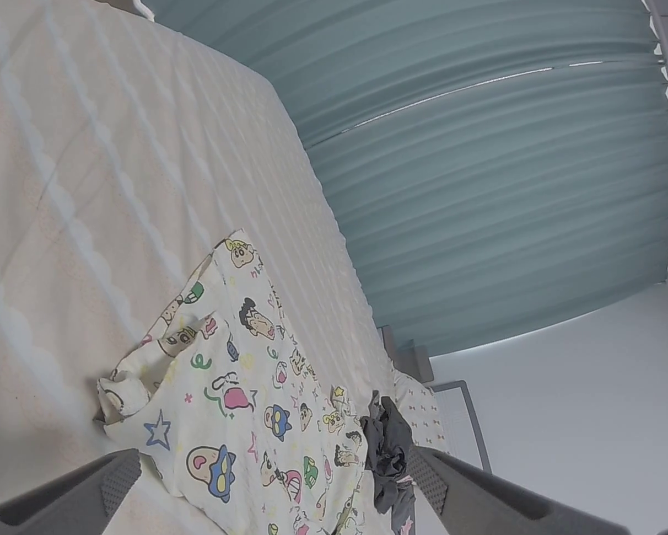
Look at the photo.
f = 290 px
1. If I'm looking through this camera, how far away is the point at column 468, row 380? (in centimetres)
181.1cm.
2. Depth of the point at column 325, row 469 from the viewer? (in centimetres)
40.9cm.
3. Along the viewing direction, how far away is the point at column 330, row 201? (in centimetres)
158.5cm.
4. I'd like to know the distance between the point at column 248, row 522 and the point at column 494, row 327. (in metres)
2.165m.
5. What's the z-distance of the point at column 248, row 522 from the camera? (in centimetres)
18.1cm.
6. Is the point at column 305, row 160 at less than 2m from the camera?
Yes.
